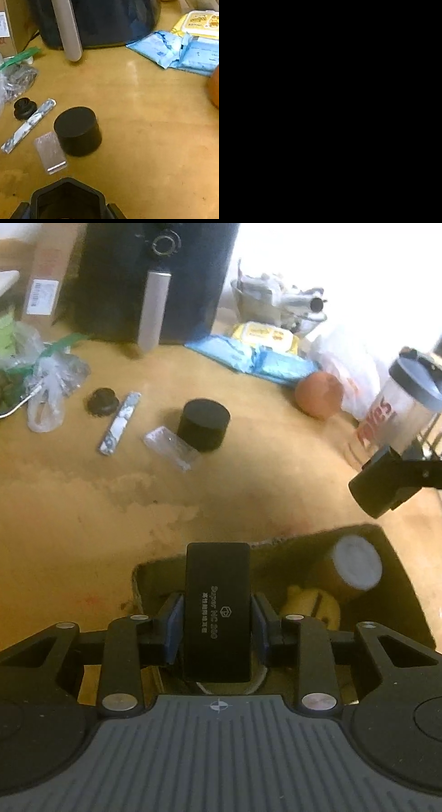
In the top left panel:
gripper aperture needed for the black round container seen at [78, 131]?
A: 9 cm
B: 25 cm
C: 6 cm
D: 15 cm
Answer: C
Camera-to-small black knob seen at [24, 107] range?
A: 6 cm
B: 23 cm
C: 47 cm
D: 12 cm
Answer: C
